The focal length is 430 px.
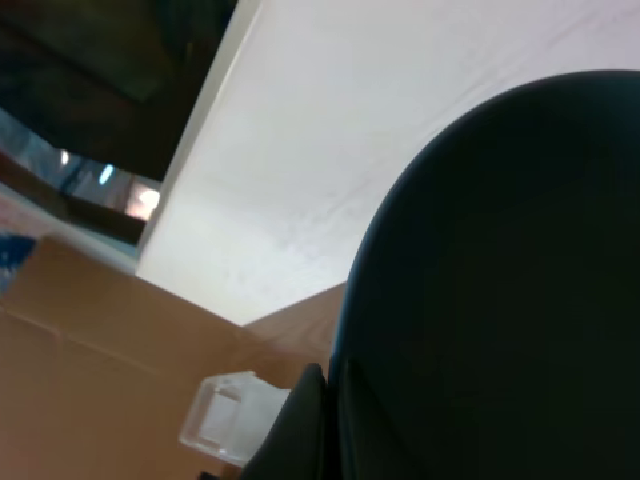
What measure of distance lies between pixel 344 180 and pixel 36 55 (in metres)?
1.115

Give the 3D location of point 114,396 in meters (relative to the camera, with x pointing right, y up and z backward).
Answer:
(-0.543, -0.413, -1.139)

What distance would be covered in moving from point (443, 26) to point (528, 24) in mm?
65

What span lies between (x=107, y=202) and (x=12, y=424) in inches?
22.58

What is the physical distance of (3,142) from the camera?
102.8 centimetres

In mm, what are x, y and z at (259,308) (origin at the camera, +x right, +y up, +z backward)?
(-159, -180, -1137)

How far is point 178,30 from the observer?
128.2 cm

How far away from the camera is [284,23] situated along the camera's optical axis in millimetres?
406

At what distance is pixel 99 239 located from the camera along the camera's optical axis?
123.0 cm

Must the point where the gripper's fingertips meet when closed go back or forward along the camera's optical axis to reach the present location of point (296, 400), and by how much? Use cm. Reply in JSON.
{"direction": "back", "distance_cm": 2.1}

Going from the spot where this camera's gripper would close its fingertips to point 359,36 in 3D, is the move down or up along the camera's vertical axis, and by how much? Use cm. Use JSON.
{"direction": "up", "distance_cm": 21.8}

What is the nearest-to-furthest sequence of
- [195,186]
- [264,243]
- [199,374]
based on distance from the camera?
1. [195,186]
2. [264,243]
3. [199,374]

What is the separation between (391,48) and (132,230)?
0.918 meters

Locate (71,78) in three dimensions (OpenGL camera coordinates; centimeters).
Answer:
(-70.4, 45.9, -121.7)

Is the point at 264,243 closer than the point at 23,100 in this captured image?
Yes

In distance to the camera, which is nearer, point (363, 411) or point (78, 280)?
point (363, 411)

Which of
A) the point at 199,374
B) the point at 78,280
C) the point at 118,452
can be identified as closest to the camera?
the point at 118,452

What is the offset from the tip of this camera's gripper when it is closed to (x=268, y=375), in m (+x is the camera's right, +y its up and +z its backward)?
(-0.111, -0.258, -0.840)

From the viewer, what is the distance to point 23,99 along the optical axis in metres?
1.138

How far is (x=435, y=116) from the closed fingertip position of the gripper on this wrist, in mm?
390

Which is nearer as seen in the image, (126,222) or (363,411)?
(363,411)

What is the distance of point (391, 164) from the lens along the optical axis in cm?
51.3

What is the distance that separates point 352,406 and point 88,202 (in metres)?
1.148

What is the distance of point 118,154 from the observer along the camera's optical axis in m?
1.111

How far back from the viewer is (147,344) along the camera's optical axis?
3.989ft

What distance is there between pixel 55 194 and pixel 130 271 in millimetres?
285

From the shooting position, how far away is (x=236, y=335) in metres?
1.335
